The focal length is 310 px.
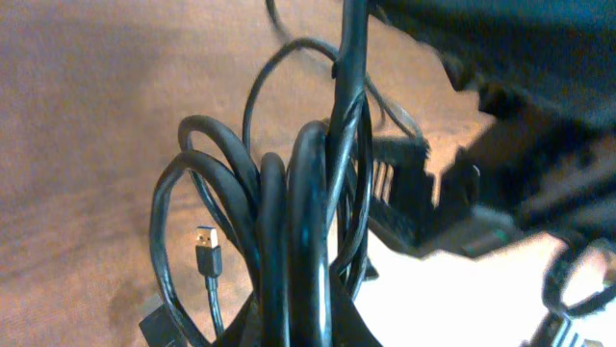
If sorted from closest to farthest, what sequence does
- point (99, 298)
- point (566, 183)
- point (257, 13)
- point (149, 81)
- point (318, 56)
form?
point (566, 183) → point (99, 298) → point (149, 81) → point (257, 13) → point (318, 56)

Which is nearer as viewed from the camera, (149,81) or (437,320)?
(149,81)

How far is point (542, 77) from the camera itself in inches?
2.70

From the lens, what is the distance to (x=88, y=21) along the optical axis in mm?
241

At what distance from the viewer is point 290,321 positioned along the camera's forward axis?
0.204ft

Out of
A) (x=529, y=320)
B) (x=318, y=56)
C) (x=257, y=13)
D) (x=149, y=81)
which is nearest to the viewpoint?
(x=149, y=81)

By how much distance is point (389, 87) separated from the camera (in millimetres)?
429

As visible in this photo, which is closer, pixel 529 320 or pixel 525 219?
pixel 525 219

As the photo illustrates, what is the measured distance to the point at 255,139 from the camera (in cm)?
29.1

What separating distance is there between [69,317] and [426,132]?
431 millimetres

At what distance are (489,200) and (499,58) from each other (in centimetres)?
6.5

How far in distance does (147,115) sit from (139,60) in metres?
0.049

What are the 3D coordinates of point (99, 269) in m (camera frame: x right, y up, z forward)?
(-0.135, -0.061, 0.199)

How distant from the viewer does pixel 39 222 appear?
19.0 centimetres

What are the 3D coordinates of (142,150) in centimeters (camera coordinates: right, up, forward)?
(-12.5, 1.8, 23.5)

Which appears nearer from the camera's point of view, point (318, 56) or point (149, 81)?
point (149, 81)

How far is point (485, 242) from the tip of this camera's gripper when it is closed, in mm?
82

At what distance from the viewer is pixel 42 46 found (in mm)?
219

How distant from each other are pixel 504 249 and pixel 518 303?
16.40 inches

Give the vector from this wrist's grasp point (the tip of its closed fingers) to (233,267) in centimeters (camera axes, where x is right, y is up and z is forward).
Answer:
(-5.8, -3.9, 15.0)

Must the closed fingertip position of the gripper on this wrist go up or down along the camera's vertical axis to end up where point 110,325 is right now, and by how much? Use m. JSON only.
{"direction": "down", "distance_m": 0.061}

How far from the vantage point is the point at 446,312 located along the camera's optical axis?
361 mm

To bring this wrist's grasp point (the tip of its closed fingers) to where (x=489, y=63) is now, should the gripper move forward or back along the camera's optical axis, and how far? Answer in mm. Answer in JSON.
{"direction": "back", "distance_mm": 22}

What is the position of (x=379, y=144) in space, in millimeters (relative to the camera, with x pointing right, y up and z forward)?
(41, 18, 181)

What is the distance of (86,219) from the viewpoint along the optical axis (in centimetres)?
20.3

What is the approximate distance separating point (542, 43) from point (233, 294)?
23.6 centimetres

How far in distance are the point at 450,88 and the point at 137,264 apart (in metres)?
0.517
